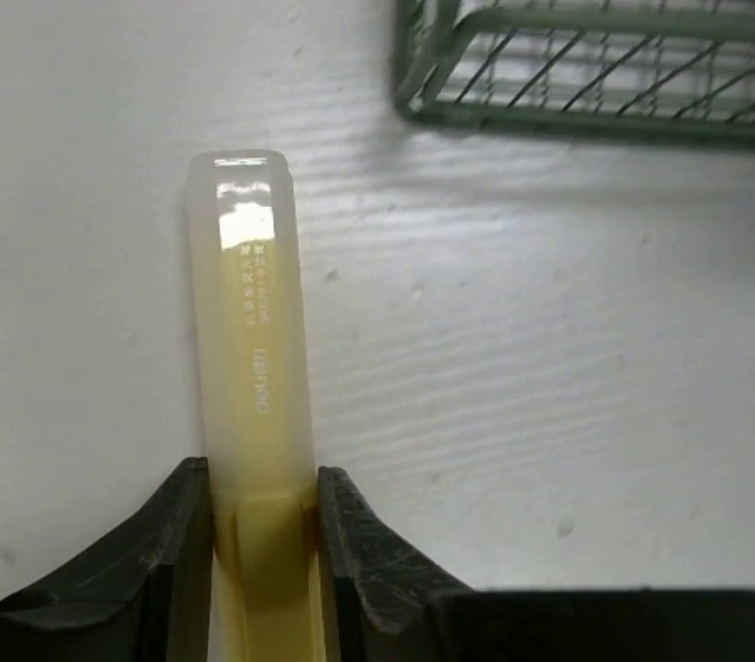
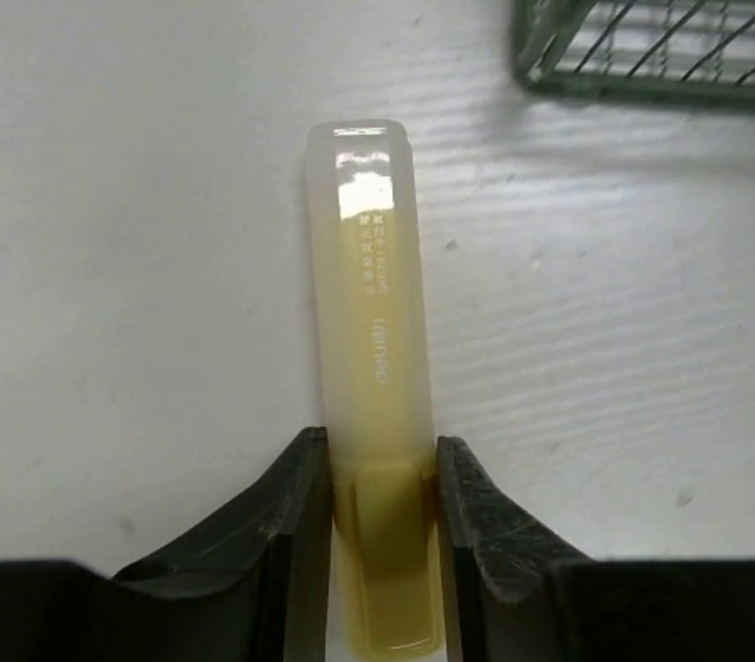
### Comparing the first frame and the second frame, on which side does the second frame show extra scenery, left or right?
left

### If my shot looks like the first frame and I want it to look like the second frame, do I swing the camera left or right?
left

